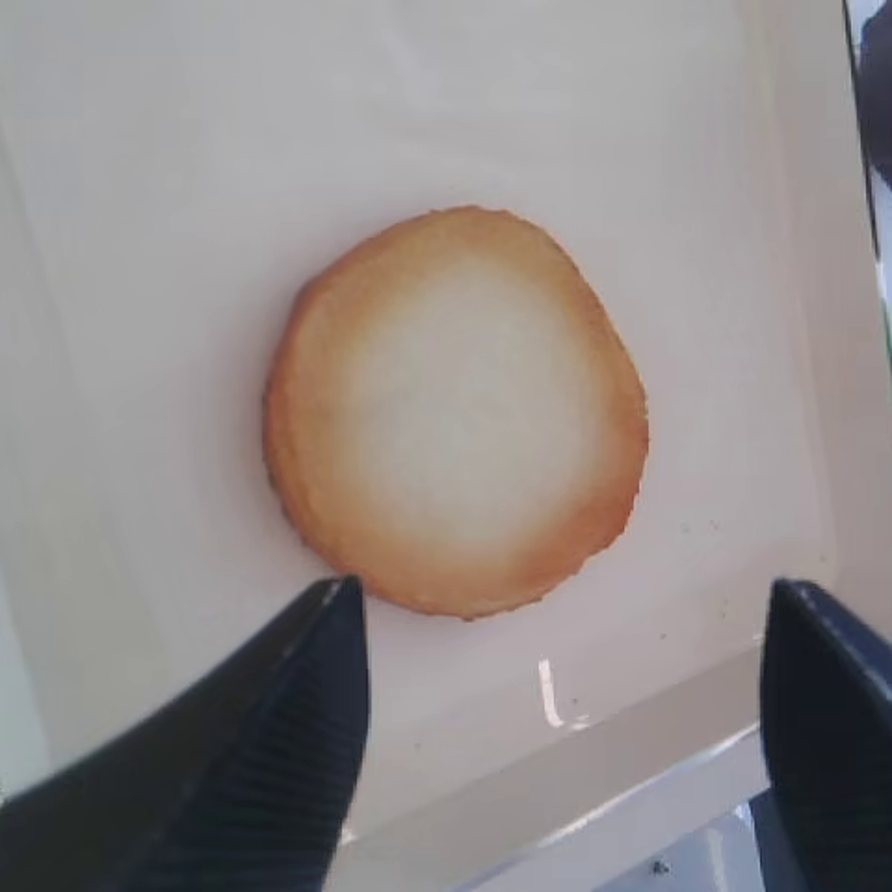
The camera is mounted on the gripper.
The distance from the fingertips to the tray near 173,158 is 5.1 in.
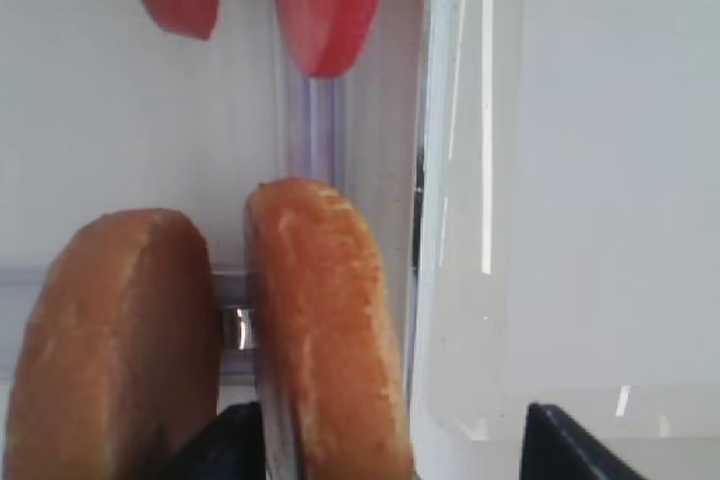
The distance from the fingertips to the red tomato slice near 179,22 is 3.3 in.
